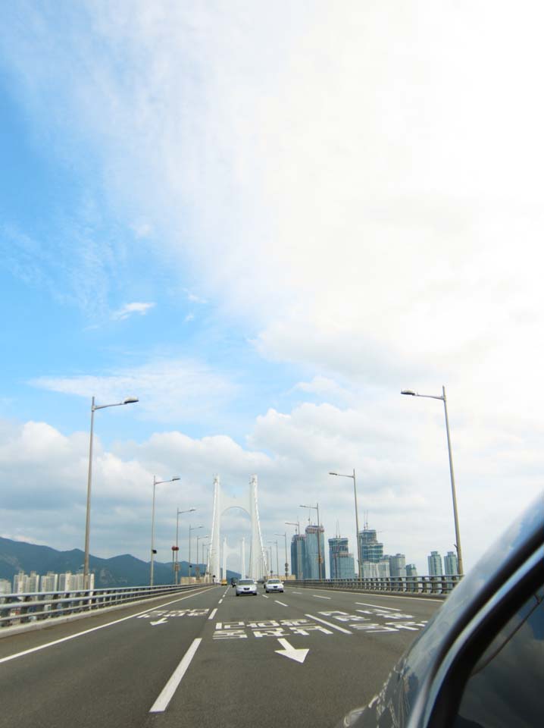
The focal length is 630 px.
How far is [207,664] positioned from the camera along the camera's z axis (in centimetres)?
923

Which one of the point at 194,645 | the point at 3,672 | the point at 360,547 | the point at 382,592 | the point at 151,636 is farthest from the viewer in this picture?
the point at 360,547

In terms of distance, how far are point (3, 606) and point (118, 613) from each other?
991cm

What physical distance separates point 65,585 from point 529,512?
22402 mm

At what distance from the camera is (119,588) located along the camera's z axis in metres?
28.0

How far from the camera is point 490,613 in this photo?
134cm

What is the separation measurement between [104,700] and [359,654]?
4.24m

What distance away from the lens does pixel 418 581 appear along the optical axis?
28812mm

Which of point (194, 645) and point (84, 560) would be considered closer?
point (194, 645)

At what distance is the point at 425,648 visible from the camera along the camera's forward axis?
1537 mm

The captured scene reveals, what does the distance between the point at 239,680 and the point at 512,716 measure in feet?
23.8

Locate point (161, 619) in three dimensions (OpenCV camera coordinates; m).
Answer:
(-3.48, 8.05, 19.95)

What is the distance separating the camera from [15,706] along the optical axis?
6.63 metres

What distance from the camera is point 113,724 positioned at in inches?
223

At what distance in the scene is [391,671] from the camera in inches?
74.8

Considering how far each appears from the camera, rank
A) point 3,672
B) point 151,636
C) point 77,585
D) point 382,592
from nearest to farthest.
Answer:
point 3,672
point 151,636
point 77,585
point 382,592

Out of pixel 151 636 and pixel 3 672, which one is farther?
pixel 151 636

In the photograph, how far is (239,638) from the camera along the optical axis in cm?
1273

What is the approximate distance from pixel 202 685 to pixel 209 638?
579 centimetres

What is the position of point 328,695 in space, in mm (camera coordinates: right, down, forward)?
(585, 3434, 6543)

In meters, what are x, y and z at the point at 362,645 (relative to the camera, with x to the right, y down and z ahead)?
(1.51, 4.71, 10.56)

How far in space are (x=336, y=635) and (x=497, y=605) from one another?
39.7ft

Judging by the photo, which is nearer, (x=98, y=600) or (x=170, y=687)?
(x=170, y=687)
